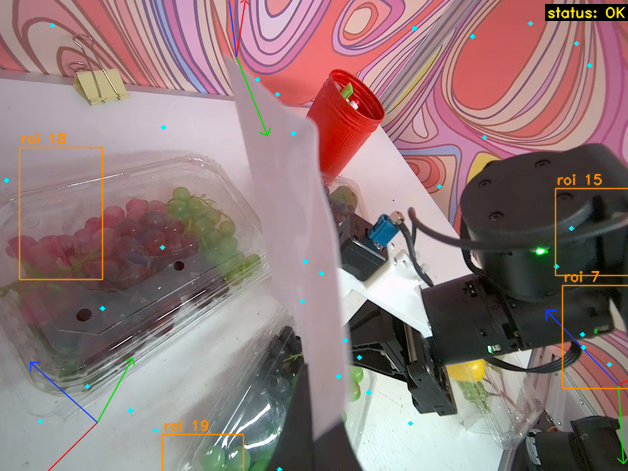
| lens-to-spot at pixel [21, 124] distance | 28 centimetres |
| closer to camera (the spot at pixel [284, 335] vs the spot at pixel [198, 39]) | the spot at pixel [284, 335] |
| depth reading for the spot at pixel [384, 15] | 57 centimetres |
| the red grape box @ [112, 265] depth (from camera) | 22 centimetres |
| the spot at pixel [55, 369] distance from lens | 19 centimetres |
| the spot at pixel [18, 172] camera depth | 26 centimetres |
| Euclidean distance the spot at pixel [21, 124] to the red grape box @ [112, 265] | 22 centimetres |
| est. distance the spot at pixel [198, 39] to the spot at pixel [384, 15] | 40 centimetres |
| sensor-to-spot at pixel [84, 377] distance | 19 centimetres |
